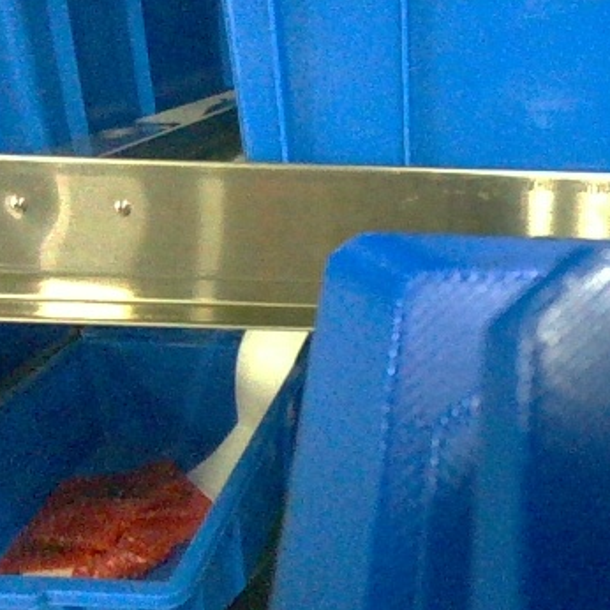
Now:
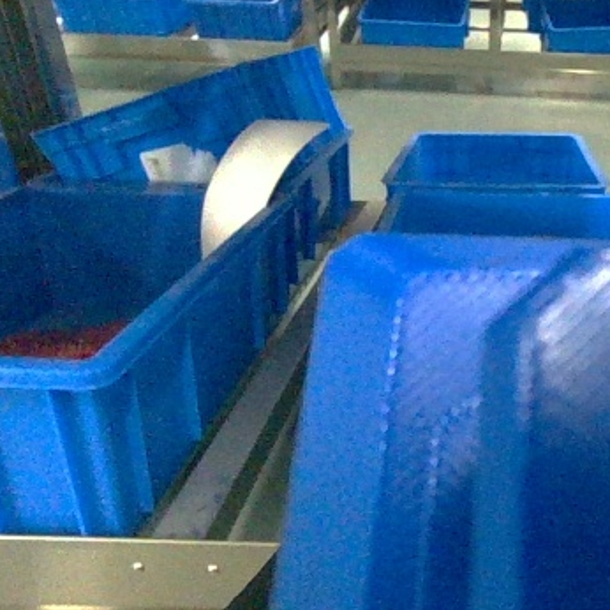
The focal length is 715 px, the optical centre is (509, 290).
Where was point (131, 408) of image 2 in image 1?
[198, 607]
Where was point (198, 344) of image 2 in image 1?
[244, 523]
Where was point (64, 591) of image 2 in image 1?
out of view
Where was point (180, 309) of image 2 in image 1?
[234, 511]
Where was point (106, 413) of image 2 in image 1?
out of view
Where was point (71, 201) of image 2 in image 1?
[121, 353]
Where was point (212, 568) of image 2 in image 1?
out of view
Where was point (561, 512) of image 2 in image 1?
on the gripper
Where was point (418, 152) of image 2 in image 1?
hidden
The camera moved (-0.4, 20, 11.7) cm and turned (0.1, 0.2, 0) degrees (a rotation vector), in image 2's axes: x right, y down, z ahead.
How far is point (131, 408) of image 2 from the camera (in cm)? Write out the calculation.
Same point in image 1: (198, 607)
Lens distortion: small
Corrected for the turn = (198, 607) rotated by (-0.1, -0.2, 0) degrees = (195, 609)
Parallax in y = 609 - 408 = 201 px
Pixels from centre = 609 - 290 = 319 px
Depth = (focal length * move down - pixels from centre * move ahead) / parallax = (715 * 20 - 319 * 11.7) / 201 = (14300 - 3732.3) / 201 = 10567.7 / 201 = 52.6 cm
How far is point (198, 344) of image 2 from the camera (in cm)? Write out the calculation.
Same point in image 1: (244, 523)
Lens distortion: small
Corrected for the turn = (244, 523) rotated by (-0.1, -0.2, 0) degrees = (241, 525)
Parallax in y = 525 - 344 = 181 px
Pixels from centre = 525 - 290 = 235 px
Depth = (focal length * move down - pixels from centre * move ahead) / parallax = (715 * 20 - 235 * 11.7) / 181 = (14300 - 2749.5) / 181 = 11550.5 / 181 = 63.8 cm
